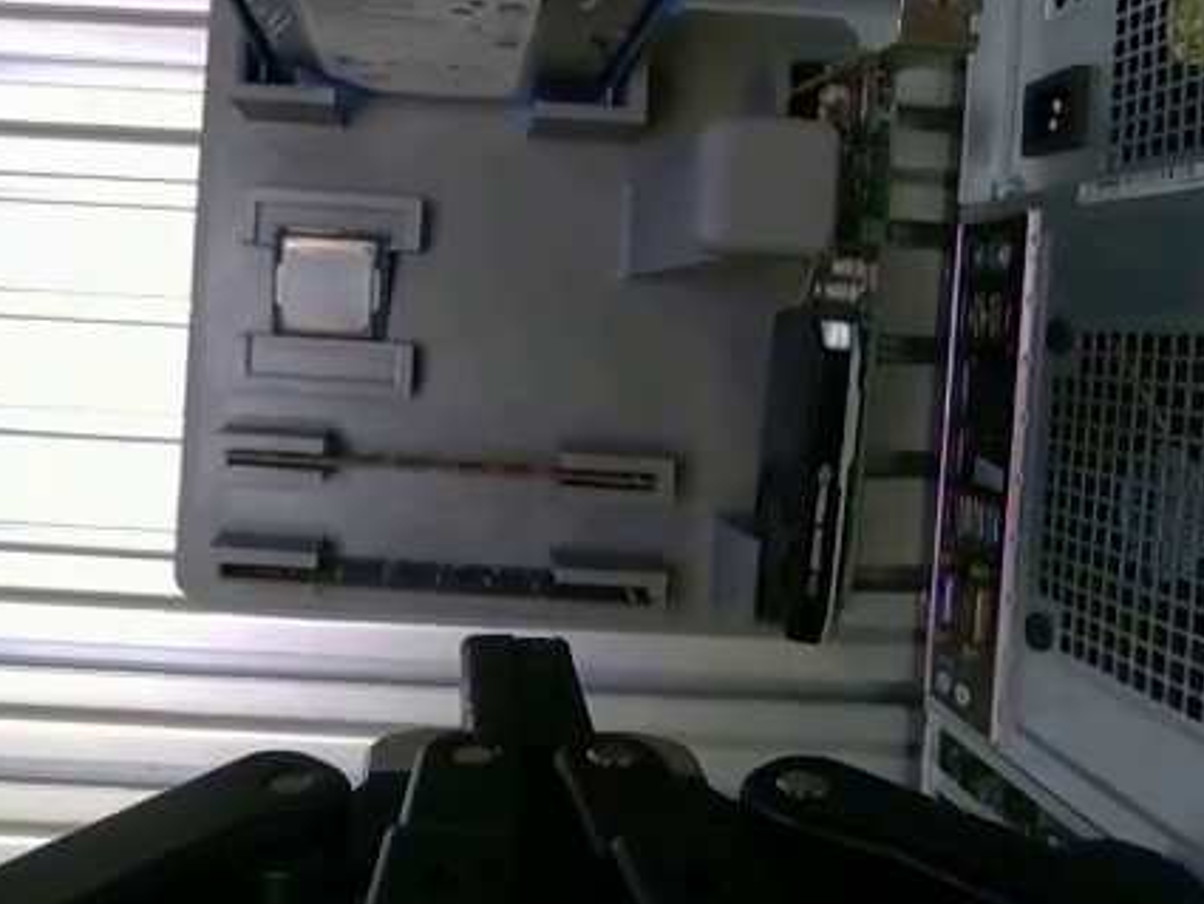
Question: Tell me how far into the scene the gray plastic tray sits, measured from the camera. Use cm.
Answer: approx. 36.9 centimetres

